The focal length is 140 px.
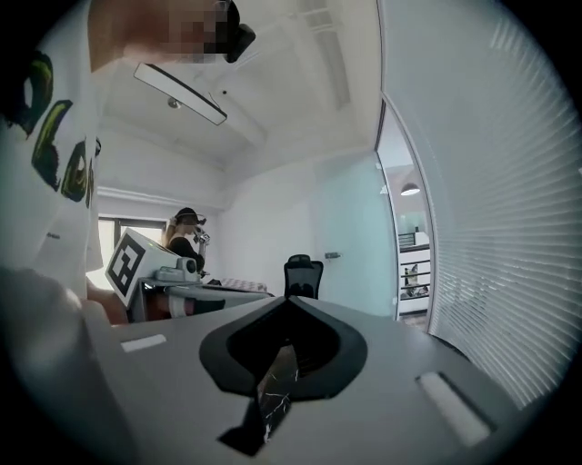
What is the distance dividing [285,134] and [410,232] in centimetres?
268.0

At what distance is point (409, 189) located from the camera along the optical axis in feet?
5.69

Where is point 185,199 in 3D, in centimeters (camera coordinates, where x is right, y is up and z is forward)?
(-178.8, 50.9, 198.6)

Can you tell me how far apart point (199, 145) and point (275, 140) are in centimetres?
156.0

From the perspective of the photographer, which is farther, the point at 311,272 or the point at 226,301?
the point at 311,272

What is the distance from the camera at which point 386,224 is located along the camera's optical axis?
1507 mm

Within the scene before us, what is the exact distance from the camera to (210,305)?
9.4 centimetres

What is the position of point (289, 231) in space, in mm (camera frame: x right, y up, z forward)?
(-13, -31, 2017)

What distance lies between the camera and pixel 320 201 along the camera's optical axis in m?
1.86

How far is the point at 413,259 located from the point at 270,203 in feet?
7.75

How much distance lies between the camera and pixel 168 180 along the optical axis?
1.84m

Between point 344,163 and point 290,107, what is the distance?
1.46 metres

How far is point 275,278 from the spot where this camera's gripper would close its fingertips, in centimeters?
207.1

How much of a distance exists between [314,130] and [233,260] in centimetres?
274.7

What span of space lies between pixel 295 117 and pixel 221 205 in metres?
2.27

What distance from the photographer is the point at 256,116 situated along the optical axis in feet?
6.68

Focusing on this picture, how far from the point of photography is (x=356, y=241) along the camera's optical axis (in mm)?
1637

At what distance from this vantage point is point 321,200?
1.86m

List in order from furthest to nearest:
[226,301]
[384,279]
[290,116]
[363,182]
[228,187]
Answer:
[228,187], [290,116], [363,182], [384,279], [226,301]

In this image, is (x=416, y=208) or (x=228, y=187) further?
(x=228, y=187)

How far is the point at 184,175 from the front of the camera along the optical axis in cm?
209.7

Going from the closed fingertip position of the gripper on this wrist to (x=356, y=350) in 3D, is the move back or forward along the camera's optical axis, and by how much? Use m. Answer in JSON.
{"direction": "back", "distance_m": 0.065}

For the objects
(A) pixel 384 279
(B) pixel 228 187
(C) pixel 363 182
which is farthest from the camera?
(B) pixel 228 187

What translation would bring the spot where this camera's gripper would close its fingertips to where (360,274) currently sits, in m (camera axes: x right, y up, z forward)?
(0.894, -0.527, 1.469)

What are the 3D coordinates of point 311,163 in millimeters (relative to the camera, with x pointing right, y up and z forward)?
(321, 1012, 1960)

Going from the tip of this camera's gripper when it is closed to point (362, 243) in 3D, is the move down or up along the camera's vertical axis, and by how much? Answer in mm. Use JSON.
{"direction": "down", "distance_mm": 134}

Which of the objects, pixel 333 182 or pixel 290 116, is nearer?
pixel 333 182
